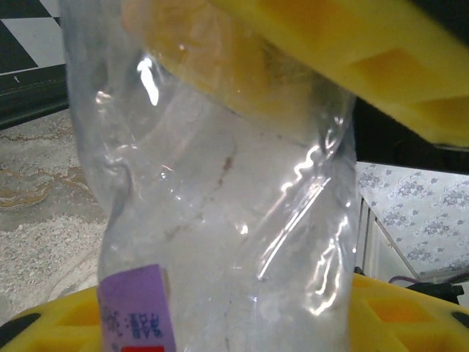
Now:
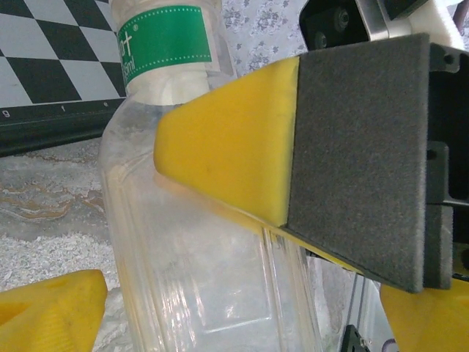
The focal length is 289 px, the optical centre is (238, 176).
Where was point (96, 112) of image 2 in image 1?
[58, 80]
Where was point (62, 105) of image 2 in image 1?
[15, 76]
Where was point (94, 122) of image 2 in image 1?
[59, 91]
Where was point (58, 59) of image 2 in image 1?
[1, 20]
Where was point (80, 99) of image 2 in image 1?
[35, 66]
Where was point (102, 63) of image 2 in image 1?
[55, 18]
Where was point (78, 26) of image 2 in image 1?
out of view
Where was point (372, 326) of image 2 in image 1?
[376, 265]
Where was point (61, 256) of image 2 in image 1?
[49, 241]
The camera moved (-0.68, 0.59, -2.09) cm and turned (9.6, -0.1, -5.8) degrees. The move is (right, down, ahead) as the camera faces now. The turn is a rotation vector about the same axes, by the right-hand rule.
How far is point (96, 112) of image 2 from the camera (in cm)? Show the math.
Same point in image 1: (58, 80)
Lens distortion: small
With the camera's turn undone = (58, 80) rotated by (-9.6, 0.1, 5.8) degrees = (74, 115)
Disparity in x = 74 - 96 = -22 px
Pixels from centre = 74 - 238 = -164 px
Depth = (focal length * move right - pixels from centre * move ahead) / disparity = (289 * (-0.68) - (-164) * (-2.09)) / (-22) = (-196.52 - 342.76) / (-22) = -539.28 / (-22) = 24.5 cm
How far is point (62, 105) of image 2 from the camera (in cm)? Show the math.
Same point in image 1: (15, 76)
Lens distortion: small
With the camera's turn undone = (15, 76) rotated by (-9.6, 0.1, 5.8) degrees = (35, 107)
Disparity in x = 35 - 62 = -27 px
Pixels from centre = 35 - 238 = -203 px
Depth = (focal length * move right - pixels from centre * move ahead) / disparity = (289 * (-0.68) - (-203) * (-2.09)) / (-27) = (-196.52 - 424.27) / (-27) = -620.79 / (-27) = 23.0 cm
